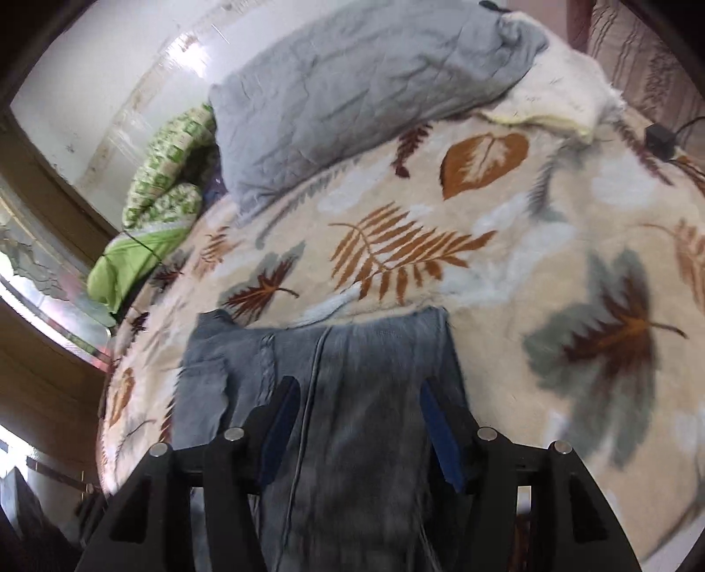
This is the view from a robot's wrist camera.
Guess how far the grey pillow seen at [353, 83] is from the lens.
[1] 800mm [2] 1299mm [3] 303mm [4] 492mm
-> [3]
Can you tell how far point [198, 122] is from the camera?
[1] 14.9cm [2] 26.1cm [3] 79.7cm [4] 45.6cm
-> [4]
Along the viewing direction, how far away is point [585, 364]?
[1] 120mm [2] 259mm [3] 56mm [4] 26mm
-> [1]
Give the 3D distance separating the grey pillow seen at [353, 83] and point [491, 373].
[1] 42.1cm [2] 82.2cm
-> [1]
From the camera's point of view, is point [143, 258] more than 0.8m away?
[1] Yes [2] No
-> [2]
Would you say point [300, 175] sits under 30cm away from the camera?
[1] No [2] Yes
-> [1]
